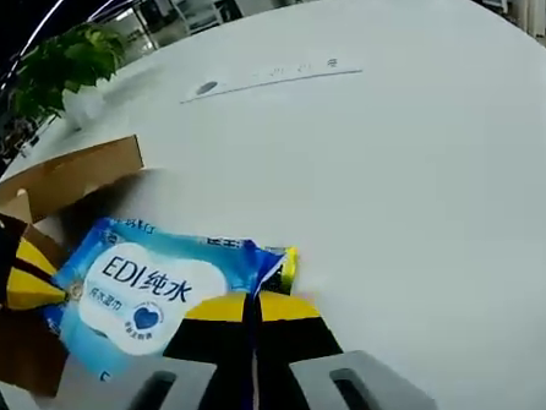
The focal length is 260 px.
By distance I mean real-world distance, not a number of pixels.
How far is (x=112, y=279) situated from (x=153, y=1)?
20.392 feet

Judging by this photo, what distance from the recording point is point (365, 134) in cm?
21.9

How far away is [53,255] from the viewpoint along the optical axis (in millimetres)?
162

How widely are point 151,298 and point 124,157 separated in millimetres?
180

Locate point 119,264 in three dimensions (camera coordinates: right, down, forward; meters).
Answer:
(-0.102, 0.043, 0.149)

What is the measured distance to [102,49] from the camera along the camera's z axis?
0.460 m

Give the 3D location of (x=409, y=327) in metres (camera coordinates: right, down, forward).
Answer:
(0.078, 0.071, 0.120)

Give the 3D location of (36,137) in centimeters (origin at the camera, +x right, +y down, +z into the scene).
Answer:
(-118.5, -30.5, 85.3)

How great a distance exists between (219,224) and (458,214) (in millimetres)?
184

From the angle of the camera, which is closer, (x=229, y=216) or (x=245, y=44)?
(x=229, y=216)

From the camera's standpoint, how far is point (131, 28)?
162.71 inches

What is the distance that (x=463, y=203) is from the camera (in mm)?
150

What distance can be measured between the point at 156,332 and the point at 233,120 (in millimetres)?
252

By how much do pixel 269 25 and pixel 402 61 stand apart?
0.432 m

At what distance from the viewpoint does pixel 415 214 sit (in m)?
0.160

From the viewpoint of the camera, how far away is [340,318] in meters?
0.137

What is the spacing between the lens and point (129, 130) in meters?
0.402

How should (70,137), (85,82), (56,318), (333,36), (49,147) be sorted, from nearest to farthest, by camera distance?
(56,318), (333,36), (85,82), (70,137), (49,147)

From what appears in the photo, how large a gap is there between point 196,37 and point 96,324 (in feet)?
3.120

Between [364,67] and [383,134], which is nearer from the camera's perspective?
[383,134]

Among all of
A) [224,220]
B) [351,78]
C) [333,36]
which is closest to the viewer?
[224,220]

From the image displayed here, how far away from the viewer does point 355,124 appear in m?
0.230

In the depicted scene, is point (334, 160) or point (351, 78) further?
point (351, 78)
